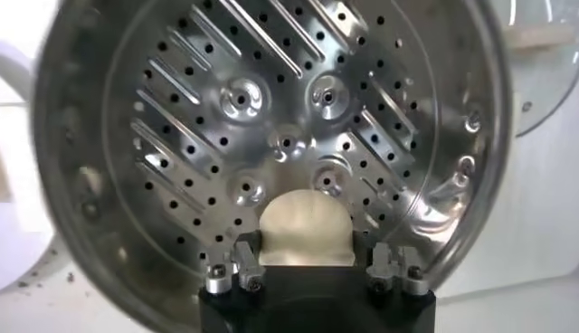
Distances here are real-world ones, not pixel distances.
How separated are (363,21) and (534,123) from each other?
1.318ft

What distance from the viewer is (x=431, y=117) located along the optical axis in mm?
266

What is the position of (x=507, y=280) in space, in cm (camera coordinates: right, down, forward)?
(40.1, 21.1, 54.7)

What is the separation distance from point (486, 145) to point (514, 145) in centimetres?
32.9

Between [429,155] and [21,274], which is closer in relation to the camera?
[429,155]

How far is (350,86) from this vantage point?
0.811 ft

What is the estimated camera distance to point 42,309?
1.307 ft

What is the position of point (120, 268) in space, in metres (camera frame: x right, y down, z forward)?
(-0.120, 0.070, 0.204)

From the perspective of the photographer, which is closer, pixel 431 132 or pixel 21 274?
pixel 431 132

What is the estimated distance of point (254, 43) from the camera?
8.87 inches

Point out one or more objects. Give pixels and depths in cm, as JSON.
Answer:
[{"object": "perforated tray", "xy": [289, 136], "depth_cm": 25.0}]

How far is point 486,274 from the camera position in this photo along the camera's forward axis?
534 millimetres

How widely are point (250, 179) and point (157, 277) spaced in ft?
0.342

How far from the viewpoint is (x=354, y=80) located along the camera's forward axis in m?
0.247

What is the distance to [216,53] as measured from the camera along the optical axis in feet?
0.735

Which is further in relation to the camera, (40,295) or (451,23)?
(40,295)

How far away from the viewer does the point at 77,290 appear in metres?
0.400

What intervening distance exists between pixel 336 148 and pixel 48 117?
199 mm
